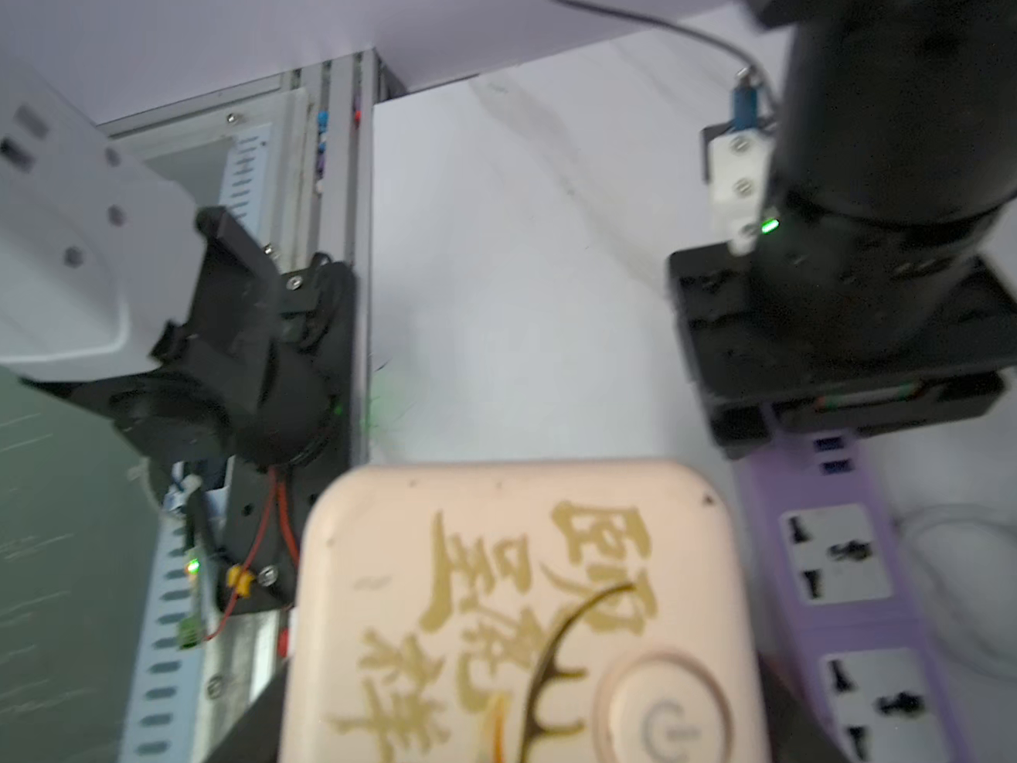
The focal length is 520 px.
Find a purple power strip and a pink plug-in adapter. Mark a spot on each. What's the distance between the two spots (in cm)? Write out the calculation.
Purple power strip: at (838, 606), depth ≈ 19.5 cm
Pink plug-in adapter: at (522, 637), depth ≈ 5.9 cm
Difference in the image plane ≈ 13.4 cm
Depth difference = 19.5 - 5.9 = 13.6 cm
Distance = √(difference in the image plane² + depth difference²) = √(13.4² + 13.6²) = 19.1 cm
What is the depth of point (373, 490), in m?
0.066
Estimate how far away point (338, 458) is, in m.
0.300
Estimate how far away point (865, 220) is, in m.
0.124
